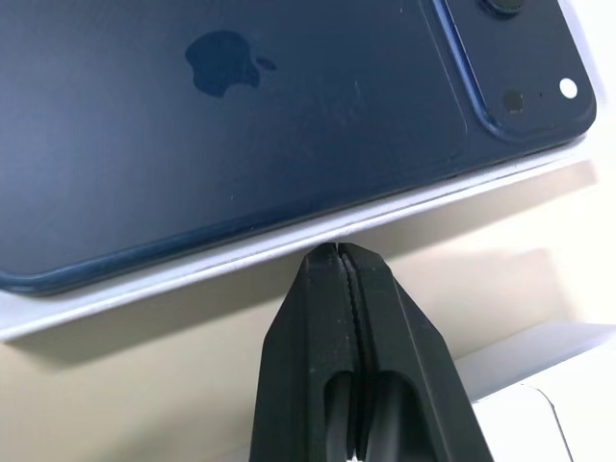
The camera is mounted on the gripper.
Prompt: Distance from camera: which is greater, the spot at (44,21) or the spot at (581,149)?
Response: The spot at (581,149)

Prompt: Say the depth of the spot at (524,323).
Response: About 149 mm

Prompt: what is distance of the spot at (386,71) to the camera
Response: About 102 mm

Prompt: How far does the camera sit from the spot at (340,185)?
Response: About 94 mm

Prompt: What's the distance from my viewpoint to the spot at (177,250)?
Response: About 83 mm

